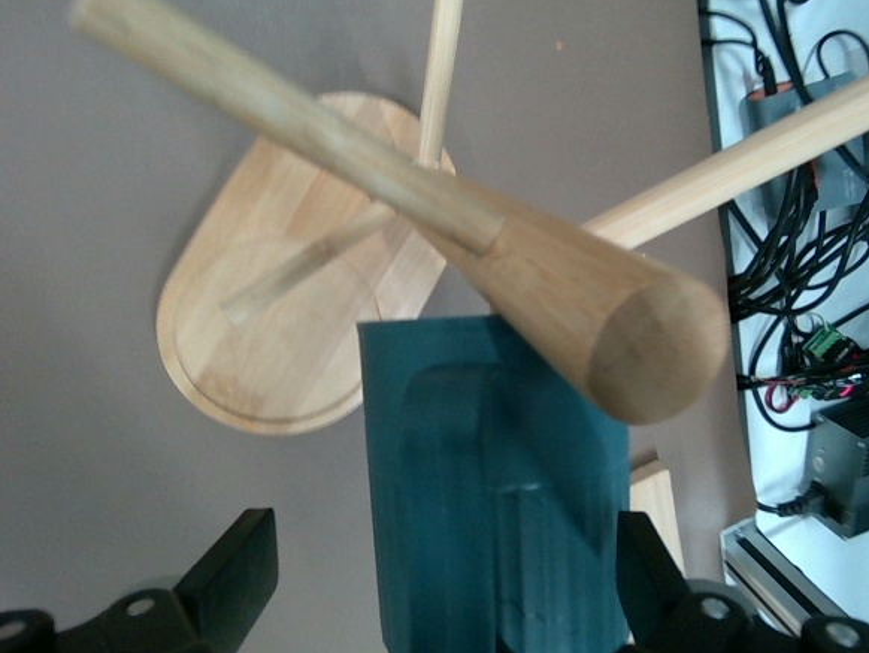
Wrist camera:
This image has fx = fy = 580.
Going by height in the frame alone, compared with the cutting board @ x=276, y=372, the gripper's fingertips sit lower.
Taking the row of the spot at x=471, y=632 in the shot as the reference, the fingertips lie above it.
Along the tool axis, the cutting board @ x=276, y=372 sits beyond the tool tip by 19.6 centimetres.
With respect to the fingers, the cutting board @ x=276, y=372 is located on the left.
